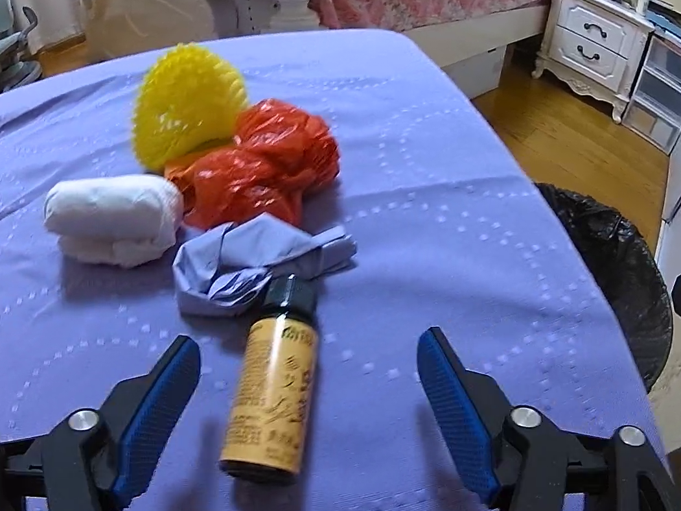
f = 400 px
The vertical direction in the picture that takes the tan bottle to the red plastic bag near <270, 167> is up.
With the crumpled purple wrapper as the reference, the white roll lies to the left in the picture.
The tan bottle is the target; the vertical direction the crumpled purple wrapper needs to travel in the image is down.
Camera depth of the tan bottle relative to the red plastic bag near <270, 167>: closer.
